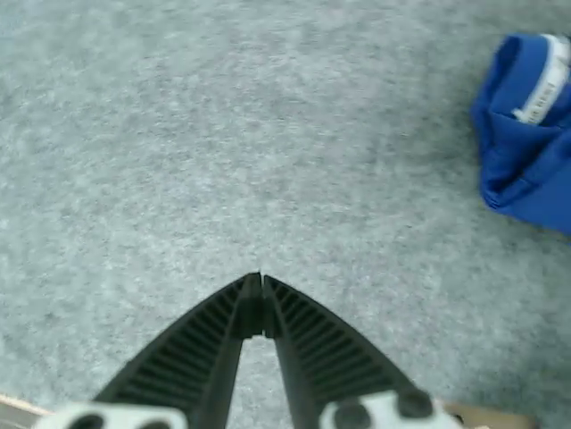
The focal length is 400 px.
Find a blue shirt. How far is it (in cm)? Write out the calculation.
Pixel: (522, 161)
Edge pixels: (521, 34), (521, 219)
Apparent size = 219 - 34 = 185 px
Physical size ≈ 9.5 cm
Distance from the camera = focal length × physical size / apparent size = 400 × 9.5 / 185 = 20.5 cm
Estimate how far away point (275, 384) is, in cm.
27.8
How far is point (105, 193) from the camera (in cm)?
29.3
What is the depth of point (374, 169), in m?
0.25
